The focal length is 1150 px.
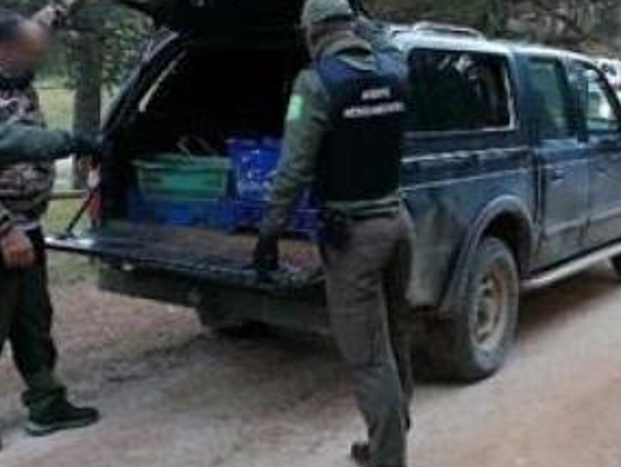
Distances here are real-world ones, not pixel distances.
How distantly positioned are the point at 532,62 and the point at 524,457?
112 inches

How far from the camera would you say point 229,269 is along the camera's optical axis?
18.5ft

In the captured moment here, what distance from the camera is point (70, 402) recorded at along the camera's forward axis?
242 inches

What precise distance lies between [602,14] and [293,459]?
29.4 meters

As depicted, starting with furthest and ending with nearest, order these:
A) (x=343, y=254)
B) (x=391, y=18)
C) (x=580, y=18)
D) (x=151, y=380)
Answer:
(x=580, y=18)
(x=391, y=18)
(x=151, y=380)
(x=343, y=254)

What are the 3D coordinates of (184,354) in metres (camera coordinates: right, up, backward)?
(-0.76, -0.73, -7.09)

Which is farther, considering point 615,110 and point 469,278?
point 615,110

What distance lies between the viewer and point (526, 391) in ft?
20.6

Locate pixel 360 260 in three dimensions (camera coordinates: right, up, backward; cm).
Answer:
(20, -11, -461)

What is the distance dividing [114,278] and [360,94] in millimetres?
2412

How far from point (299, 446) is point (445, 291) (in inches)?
47.0

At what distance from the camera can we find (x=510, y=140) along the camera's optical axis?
6699 millimetres

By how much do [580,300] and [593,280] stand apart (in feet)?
2.40

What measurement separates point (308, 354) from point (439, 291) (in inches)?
50.5

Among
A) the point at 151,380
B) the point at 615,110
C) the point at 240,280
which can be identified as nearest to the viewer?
the point at 240,280

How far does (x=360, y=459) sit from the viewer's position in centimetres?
523

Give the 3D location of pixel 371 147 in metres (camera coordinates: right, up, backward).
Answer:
(0.25, 0.35, -4.60)

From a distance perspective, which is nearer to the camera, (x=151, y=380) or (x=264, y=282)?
(x=264, y=282)

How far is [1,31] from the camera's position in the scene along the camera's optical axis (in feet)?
16.8

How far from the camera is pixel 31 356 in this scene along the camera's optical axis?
18.7 ft

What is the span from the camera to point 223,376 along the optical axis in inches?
262

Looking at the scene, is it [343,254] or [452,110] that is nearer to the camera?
[343,254]

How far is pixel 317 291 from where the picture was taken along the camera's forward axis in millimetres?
5567
